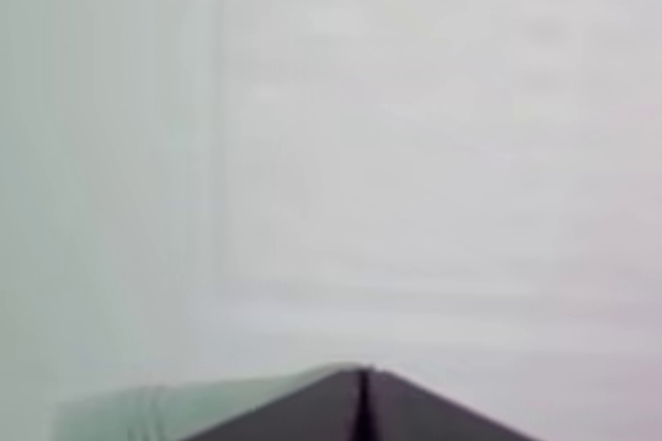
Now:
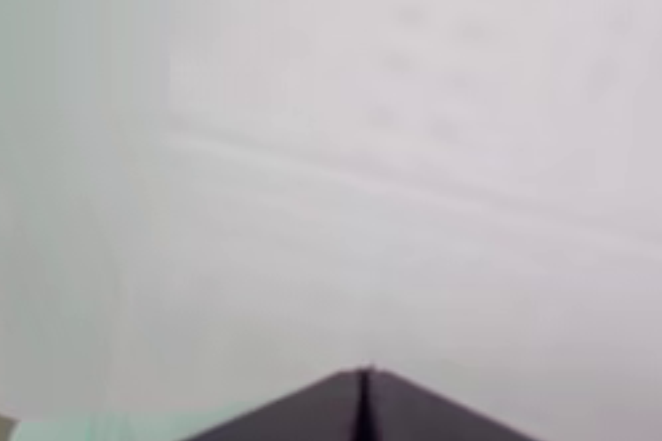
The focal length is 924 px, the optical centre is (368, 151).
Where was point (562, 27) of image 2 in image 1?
out of view
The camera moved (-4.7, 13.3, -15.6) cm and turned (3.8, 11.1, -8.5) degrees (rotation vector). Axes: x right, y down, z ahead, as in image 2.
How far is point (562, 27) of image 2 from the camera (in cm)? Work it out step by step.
Match in image 1: out of view, so can't triangulate
Depth ≈ 56.2 cm
